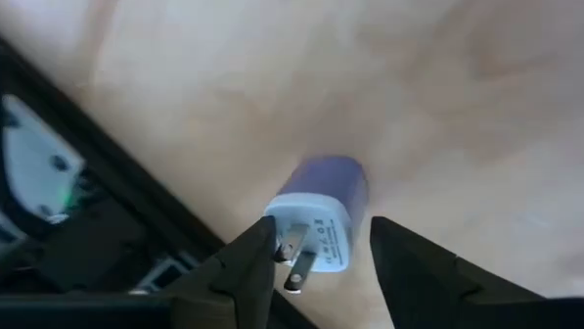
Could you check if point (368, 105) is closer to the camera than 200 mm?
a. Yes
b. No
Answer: a
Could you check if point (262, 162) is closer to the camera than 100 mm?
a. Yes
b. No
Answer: b
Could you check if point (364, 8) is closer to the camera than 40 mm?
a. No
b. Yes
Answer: a
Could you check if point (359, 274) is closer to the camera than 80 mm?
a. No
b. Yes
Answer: a
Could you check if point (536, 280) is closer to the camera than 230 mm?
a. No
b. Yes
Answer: b
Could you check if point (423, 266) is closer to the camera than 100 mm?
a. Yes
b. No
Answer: a
